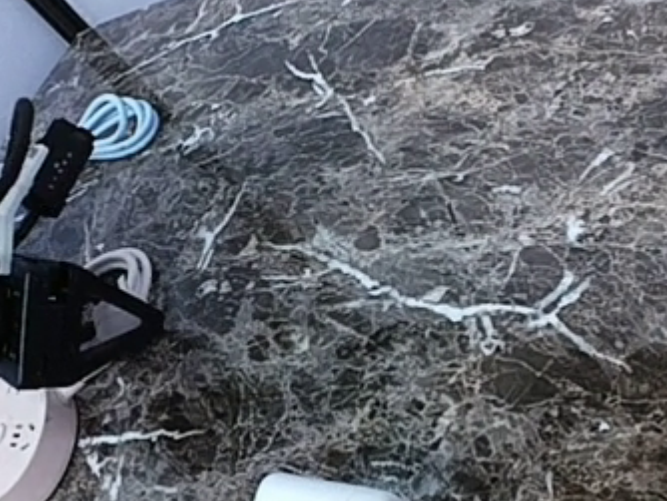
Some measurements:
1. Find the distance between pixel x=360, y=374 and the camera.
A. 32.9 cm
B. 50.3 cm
A
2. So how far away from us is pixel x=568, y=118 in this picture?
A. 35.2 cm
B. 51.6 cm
A
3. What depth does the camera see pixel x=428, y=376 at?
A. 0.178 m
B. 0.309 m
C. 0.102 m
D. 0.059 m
B
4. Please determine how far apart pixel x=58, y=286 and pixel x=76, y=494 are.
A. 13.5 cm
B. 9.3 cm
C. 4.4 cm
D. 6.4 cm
A
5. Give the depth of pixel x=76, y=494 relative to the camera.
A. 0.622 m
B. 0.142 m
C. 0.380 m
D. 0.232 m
C
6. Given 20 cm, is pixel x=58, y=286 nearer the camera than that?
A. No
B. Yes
A
